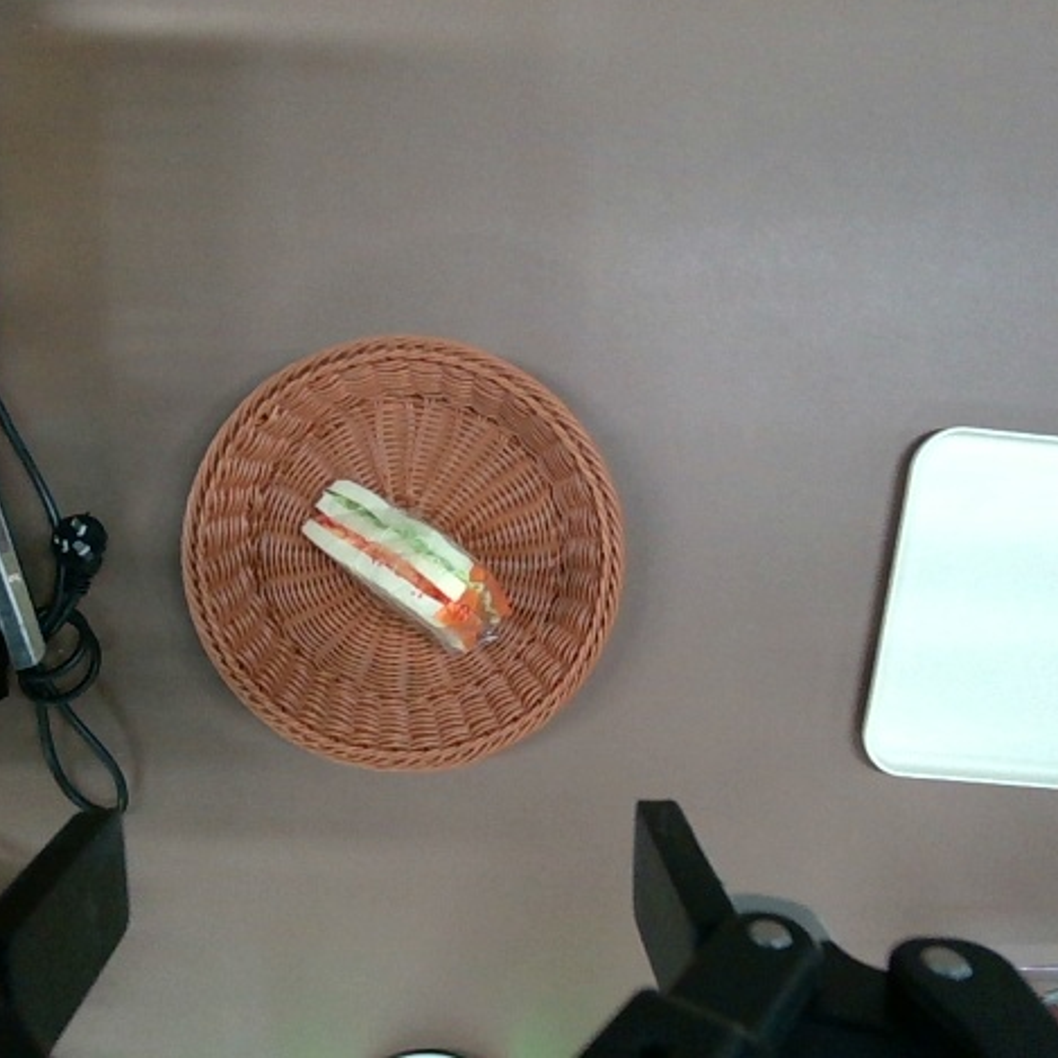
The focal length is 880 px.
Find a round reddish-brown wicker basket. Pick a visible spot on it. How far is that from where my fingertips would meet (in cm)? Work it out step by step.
Where the fingertips would meet: at (428, 808), depth ≈ 16.3 cm
Round reddish-brown wicker basket: at (265, 630), depth ≈ 61.4 cm
Ahead = object depth - fingertip depth = 61.4 - 16.3 = 45.1 cm
Right of the fingertips ≈ -14.8 cm
Down from the fingertips ≈ 1.9 cm
Total distance = √(ahead² + right² + down²) = √(45.1² + (-14.8)² + 1.9²) = 47.5 cm
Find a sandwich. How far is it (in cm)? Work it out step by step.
Position in the image: (409, 569)
Edges: (321, 495), (494, 629)
Size in the image = √((494 - 321)² + (629 - 495)²) = 219 px
Physical size ≈ 15.0 cm
Distance = focal length × physical size / size in the image = 880 × 15.0 / 219 = 60.3 cm
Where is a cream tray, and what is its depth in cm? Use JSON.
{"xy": [1052, 630], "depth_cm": 64.9}
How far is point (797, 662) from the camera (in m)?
0.65
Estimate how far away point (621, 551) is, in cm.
58.9
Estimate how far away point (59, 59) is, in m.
0.58
